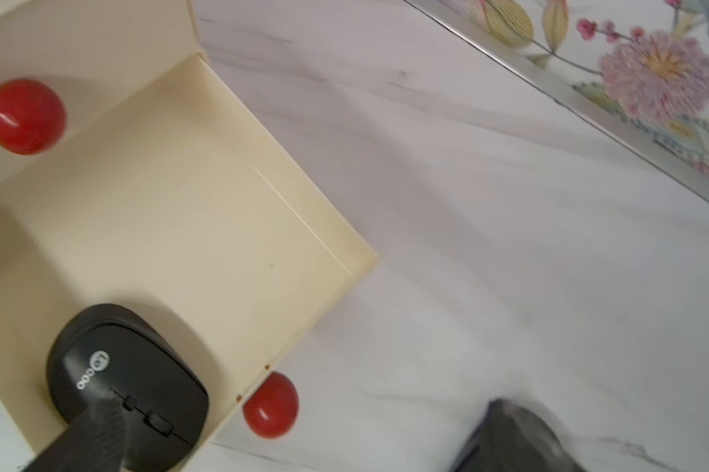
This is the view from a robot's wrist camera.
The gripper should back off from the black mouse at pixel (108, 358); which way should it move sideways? right
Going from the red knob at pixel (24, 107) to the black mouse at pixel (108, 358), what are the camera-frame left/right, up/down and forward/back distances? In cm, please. 0.9 to the right / 11.9 down / 5.7 forward
